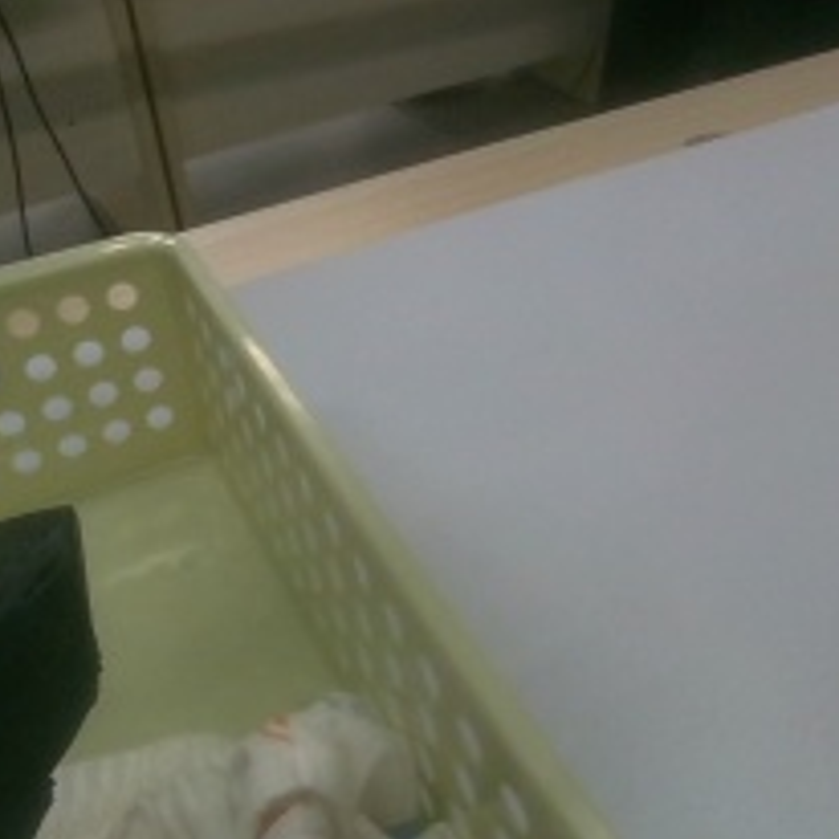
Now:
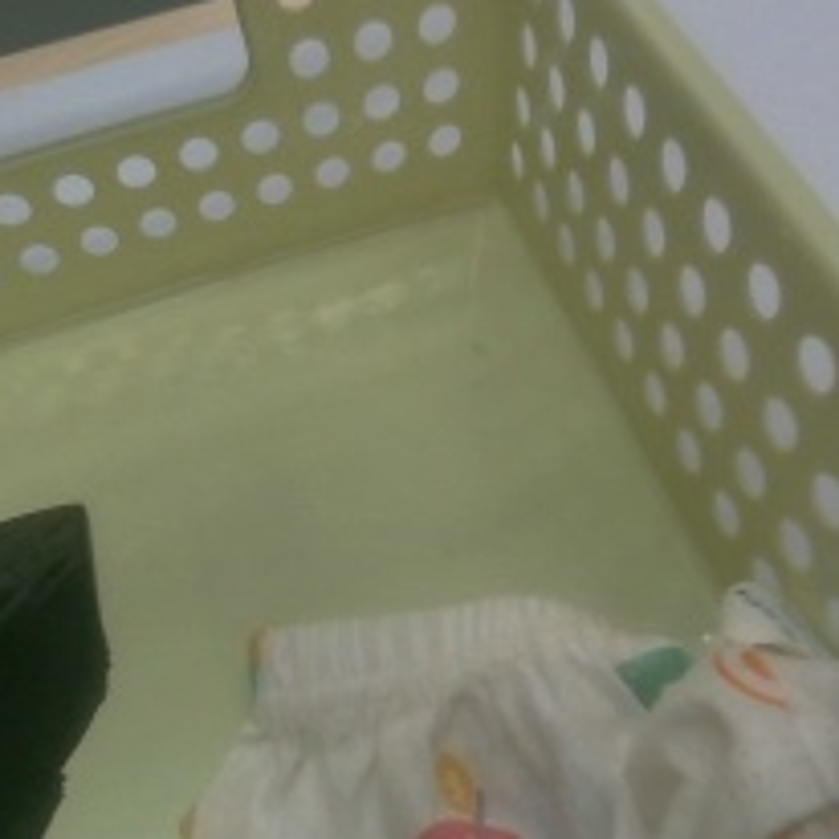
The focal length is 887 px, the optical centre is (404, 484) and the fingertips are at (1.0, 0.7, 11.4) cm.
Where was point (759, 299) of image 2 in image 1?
[307, 494]
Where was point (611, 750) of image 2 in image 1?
[235, 828]
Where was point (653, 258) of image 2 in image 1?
[271, 480]
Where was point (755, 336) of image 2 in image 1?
[311, 521]
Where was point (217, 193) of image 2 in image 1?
out of view
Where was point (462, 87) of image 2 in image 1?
[165, 380]
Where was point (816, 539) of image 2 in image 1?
[397, 658]
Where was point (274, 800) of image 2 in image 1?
out of view
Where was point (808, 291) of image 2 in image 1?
[317, 483]
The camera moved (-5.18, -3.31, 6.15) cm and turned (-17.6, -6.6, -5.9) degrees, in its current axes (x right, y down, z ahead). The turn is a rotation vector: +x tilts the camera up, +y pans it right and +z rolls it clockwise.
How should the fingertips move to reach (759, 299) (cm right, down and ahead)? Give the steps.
In image 1: (307, 494)
Lens distortion: small
With the camera's turn undone = (307, 494) rotated by (17.6, 6.6, 5.9) degrees = (422, 209)
Disparity in x = 422 - 759 = -337 px
Pixels from centre = 422 - 404 = 18 px
Depth = (focal length * move right - pixels from centre * move ahead) / disparity = (887 * (-5.18) - 18 * 6.15) / (-337) = (-4594.66 - 110.7) / (-337) = -4705.36 / (-337) = 14.0 cm
Right of the camera = (x - centre x) * depth / focal length = (759 - 404) * 14.0 / 887 = 5.6 cm
Down from the camera = (y - centre y) * depth / focal length = (299 - 484) * 14.0 / 887 = -2.9 cm
From the fingertips = (right, down, depth) - fingertips = (5.6, -2.9, 14.0) - (1.0, 0.7, 11.4) = (4.6, -3.6, 2.6) cm
If I closed now, would that point be between the fingertips? no
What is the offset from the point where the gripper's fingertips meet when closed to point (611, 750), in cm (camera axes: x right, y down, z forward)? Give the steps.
In image 1: (235, 828)
Lens distortion: small
With the camera's turn undone = (235, 828) rotated by (17.6, 6.6, 5.9) degrees = (329, 525)
Disparity in x = 329 - 611 = -282 px
Pixels from centre = 329 - 404 = -75 px
Depth = (focal length * move right - pixels from centre * move ahead) / disparity = (887 * (-5.18) - (-75) * 6.15) / (-282) = (-4594.66 - (-461.25)) / (-282) = -4133.41 / (-282) = 14.7 cm
Right of the camera = (x - centre x) * depth / focal length = (611 - 404) * 14.7 / 887 = 3.4 cm
Down from the camera = (y - centre y) * depth / focal length = (750 - 484) * 14.7 / 887 = 4.4 cm
From the fingertips = (right, down, depth) - fingertips = (3.4, 4.4, 14.7) - (1.0, 0.7, 11.4) = (2.4, 3.7, 3.3) cm
If I closed now, would that point be between the fingertips? no
